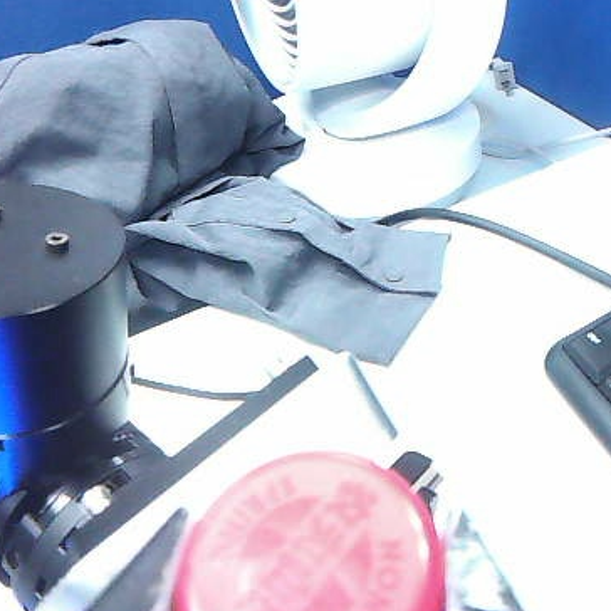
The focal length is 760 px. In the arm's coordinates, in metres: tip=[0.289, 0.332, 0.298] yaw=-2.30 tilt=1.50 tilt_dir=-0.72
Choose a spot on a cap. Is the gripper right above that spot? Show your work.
Cap: pixel (308, 543)
Spot straight below the gripper: (319, 521)
Offset right in the picture ≈ 0.001 m
Offset up in the picture ≈ -0.009 m
Picture right, in the arm's axes = (cos(yaw), sin(yaw)) = (cos(-2.30), sin(-2.30)) = (-0.666, -0.746)
Picture up, in the arm's axes = (-sin(yaw), cos(yaw)) = (0.746, -0.666)
Move = offset right × picture right + offset up × picture up = 0.001 × (-0.666, -0.746) + (-0.009) × (0.746, -0.666) = (-0.007, 0.005) m
Goal = tip + move = (0.289, 0.332) + (-0.007, 0.005) = (0.282, 0.337) m
Distance to move = √((-0.007)² + 0.005²) = 0.009 m
Lined up (within 0.02 m)? 0.009 < 0.02, so yes
